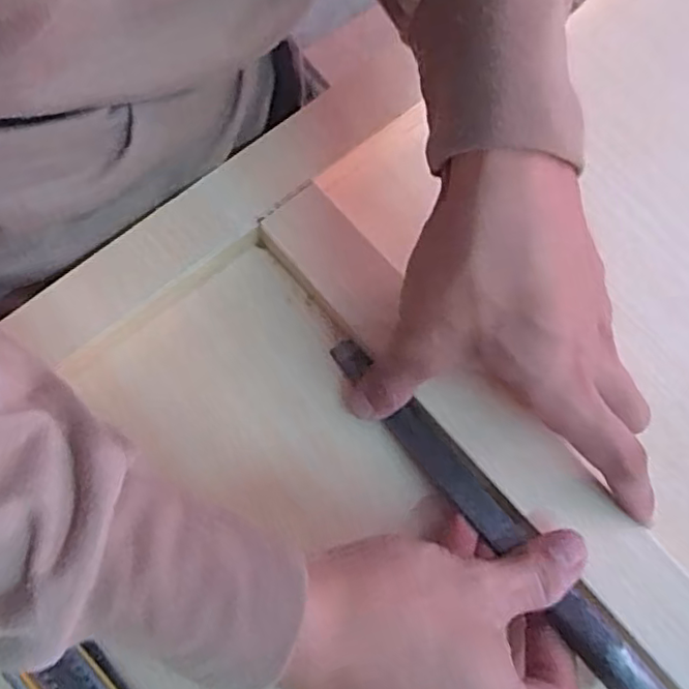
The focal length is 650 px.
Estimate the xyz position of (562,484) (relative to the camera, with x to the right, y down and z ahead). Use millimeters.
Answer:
(99, 63, 299)

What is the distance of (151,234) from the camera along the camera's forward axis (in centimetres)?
31.7

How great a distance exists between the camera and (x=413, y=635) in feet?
0.708

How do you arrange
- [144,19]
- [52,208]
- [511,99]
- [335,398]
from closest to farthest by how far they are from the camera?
[511,99] → [144,19] → [52,208] → [335,398]

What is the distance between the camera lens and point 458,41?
23.1 centimetres

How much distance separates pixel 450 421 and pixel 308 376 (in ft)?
0.240

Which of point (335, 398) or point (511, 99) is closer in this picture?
point (511, 99)

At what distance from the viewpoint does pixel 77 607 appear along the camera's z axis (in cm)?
17.8

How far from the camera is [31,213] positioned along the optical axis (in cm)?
28.4

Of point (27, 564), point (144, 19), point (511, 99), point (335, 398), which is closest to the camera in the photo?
point (27, 564)

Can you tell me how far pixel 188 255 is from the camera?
31.9cm

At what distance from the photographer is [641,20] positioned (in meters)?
0.407

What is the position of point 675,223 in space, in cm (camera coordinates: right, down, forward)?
(18.1, -6.6, 36.1)

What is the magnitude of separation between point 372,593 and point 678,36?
0.385 m

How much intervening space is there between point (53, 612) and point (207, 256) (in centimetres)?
18.5

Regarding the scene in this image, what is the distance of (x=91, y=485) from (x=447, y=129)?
0.176m

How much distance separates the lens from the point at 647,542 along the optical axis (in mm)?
296

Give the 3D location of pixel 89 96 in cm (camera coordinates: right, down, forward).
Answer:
(-10.3, -10.0, 25.7)

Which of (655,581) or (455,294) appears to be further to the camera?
(655,581)

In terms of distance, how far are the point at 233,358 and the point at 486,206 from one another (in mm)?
156

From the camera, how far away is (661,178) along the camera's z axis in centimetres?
37.0

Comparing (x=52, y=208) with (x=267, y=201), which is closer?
(x=52, y=208)
